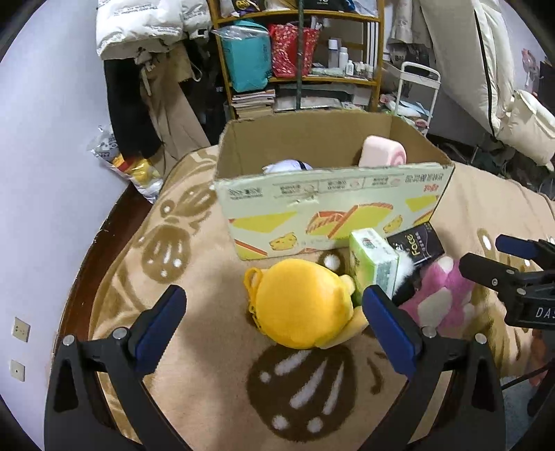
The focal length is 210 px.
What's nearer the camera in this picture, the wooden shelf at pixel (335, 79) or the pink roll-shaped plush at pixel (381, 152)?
The pink roll-shaped plush
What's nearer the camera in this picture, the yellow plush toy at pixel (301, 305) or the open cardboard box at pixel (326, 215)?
The yellow plush toy
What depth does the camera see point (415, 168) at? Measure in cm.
15.8cm
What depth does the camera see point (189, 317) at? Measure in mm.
212mm
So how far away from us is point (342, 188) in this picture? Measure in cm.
17.0cm
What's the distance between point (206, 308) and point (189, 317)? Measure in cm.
2.5cm
